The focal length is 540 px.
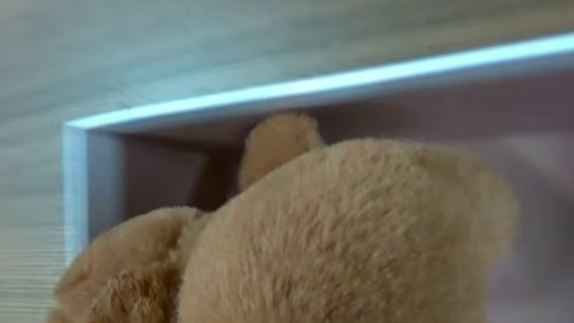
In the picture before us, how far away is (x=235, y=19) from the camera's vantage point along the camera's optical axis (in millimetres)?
239

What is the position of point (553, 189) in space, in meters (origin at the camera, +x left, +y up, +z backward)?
(-0.089, -0.010, -0.176)

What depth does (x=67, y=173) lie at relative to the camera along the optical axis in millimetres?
272

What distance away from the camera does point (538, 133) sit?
17.8 cm

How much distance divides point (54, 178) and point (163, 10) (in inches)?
3.89

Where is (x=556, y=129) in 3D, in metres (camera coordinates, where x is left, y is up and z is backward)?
(-0.089, 0.010, -0.175)

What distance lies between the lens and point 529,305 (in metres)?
0.175

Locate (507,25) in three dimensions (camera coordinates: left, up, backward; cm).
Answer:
(-7.8, 4.8, -19.0)

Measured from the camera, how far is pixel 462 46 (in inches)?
7.72

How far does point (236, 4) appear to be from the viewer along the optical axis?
24.0 cm

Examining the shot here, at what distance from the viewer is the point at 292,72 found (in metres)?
0.225

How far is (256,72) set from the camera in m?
0.232

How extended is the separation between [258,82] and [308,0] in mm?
39

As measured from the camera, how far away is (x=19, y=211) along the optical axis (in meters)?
0.282

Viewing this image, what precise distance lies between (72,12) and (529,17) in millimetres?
215

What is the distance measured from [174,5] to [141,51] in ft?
0.086
